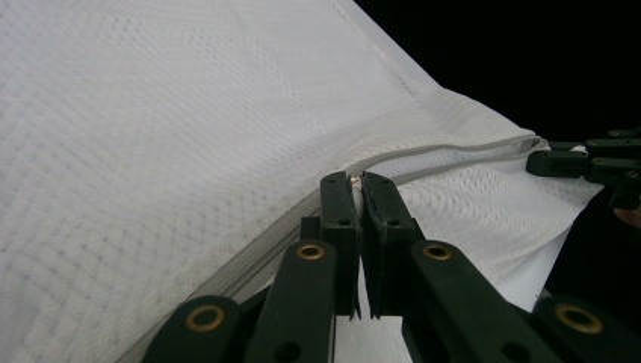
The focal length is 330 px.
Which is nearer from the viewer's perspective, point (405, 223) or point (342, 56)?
point (405, 223)

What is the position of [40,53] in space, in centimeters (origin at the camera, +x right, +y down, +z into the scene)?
(-14.7, -6.7, 17.0)

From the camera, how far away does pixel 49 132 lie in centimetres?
14.6

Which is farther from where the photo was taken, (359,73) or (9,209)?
(359,73)

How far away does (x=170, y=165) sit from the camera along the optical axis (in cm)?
16.6

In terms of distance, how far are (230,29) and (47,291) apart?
23.6 cm

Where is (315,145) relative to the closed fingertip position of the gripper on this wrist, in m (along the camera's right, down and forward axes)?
(-0.014, -0.032, 0.116)

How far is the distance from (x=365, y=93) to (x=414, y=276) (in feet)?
0.917

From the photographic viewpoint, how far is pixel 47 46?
17.5 centimetres

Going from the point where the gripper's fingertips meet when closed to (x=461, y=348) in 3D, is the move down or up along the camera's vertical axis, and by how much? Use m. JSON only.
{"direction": "down", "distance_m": 0.018}

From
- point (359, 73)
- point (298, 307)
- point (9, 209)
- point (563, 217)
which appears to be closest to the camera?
point (298, 307)

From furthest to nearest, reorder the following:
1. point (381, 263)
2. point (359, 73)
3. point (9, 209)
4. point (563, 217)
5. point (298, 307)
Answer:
point (359, 73) > point (563, 217) > point (9, 209) > point (381, 263) > point (298, 307)

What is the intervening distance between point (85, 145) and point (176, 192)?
4.5 centimetres

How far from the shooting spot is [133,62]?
0.198 meters

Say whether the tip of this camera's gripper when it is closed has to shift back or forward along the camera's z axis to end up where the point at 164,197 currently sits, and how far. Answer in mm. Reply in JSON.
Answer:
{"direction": "forward", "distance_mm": 40}

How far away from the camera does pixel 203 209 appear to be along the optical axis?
0.518ft

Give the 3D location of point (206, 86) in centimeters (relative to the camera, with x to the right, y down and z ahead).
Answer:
(-7.6, -6.3, 21.7)

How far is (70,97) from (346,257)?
0.545 ft

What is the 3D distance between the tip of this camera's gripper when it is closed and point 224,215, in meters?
0.073

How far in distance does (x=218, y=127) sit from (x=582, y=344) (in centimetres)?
18.9

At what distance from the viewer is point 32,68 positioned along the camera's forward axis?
16.3 cm

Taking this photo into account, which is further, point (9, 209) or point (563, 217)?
point (563, 217)

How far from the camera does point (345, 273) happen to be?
0.081m

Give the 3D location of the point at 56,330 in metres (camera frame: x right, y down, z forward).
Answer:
(-0.086, 0.049, 0.106)

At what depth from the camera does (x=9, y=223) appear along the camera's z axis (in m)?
0.118

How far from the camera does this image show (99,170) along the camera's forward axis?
0.147m

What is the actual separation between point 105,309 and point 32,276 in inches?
1.21
